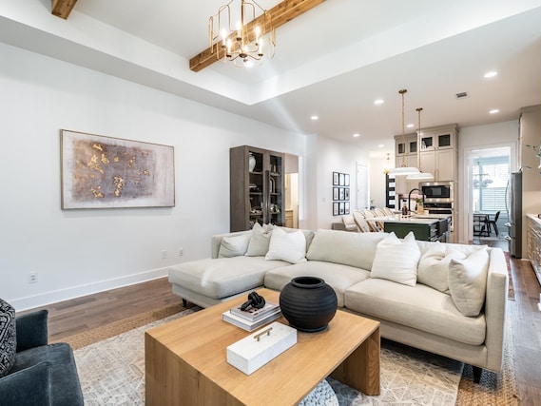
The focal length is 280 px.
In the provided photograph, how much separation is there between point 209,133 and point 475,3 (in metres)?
3.82

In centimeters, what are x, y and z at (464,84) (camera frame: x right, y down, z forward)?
(277, -170, 397)

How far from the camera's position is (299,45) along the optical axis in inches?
142

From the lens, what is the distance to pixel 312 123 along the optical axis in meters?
6.00

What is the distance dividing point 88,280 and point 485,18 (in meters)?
5.18

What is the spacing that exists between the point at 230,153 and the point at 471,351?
172 inches

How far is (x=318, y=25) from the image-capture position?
319cm

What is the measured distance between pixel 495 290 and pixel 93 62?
4.45 m

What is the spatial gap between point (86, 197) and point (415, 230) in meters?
4.47

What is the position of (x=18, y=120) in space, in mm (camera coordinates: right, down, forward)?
(-2694, -885, 3038)

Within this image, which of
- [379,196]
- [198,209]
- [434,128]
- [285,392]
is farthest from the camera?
[379,196]

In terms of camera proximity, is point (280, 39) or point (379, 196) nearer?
point (280, 39)

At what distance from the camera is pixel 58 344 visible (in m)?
1.44

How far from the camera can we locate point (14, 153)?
301 cm

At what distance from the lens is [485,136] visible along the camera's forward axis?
20.5 ft

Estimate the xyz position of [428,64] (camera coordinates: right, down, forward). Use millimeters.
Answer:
(1921, -1688, 3390)

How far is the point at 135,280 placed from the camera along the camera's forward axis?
394cm

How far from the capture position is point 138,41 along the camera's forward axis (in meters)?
3.50

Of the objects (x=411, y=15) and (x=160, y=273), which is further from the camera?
(x=160, y=273)

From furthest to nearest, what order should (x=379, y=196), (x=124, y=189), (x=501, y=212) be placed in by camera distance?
(x=379, y=196) > (x=501, y=212) > (x=124, y=189)

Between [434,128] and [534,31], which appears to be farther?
[434,128]

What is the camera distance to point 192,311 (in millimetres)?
2934

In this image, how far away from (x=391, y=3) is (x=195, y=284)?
341 cm
